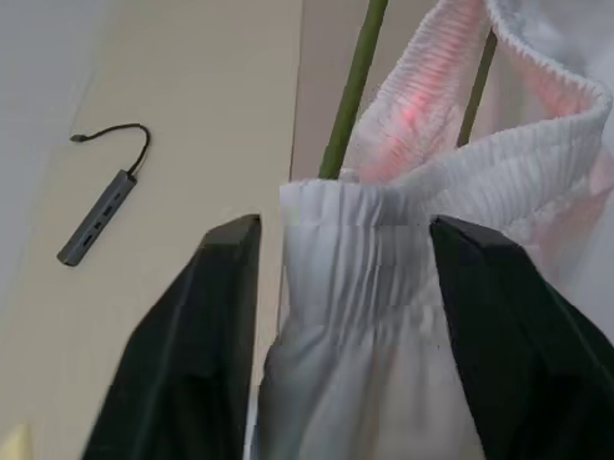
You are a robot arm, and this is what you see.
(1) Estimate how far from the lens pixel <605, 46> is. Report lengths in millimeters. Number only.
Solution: 273
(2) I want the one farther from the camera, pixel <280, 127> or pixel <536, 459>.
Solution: pixel <280, 127>
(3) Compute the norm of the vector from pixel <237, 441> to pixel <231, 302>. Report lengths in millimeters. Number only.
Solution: 21
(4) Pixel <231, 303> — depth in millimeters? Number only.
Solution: 70
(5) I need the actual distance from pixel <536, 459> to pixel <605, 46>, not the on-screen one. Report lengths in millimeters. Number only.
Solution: 279
